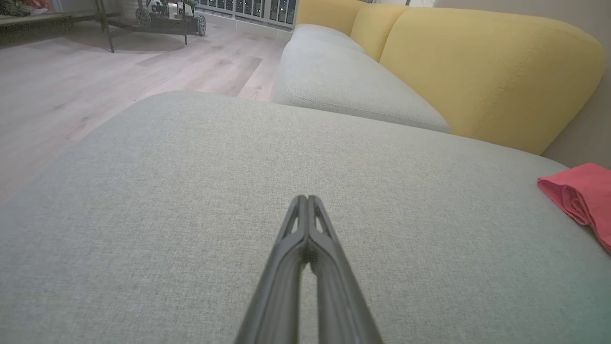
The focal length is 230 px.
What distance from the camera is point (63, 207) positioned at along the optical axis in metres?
0.200

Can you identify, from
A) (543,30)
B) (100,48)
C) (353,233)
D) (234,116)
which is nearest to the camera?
(353,233)

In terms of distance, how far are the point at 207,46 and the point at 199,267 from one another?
8.358 ft

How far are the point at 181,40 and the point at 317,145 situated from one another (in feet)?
8.322

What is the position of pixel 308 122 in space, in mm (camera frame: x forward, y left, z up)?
(414, -7, 74)

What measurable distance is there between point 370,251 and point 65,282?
243 millimetres

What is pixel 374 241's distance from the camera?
0.229 meters

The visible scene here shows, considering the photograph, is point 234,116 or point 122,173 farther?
point 234,116

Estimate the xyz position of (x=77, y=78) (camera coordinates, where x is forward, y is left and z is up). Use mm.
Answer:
(1216, 1254, 472)

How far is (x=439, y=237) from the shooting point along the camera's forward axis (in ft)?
0.811

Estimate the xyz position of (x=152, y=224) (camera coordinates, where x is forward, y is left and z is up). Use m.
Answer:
(0.200, 0.133, -0.054)

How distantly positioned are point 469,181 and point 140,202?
16.79 inches

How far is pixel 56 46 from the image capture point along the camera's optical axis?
4.959 feet

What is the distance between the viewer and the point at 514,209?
312 mm

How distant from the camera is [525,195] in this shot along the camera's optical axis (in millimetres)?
347

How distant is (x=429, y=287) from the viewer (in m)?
0.205

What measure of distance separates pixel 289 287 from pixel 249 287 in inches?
5.33

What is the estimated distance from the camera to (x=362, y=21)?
2.028 meters

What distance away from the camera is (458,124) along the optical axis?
0.746m

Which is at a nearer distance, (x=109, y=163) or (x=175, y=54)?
(x=109, y=163)

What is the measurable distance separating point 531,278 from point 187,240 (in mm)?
350

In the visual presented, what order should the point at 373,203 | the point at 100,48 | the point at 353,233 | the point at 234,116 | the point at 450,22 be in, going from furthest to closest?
the point at 100,48, the point at 450,22, the point at 234,116, the point at 373,203, the point at 353,233

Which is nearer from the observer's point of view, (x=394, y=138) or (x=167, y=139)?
(x=167, y=139)
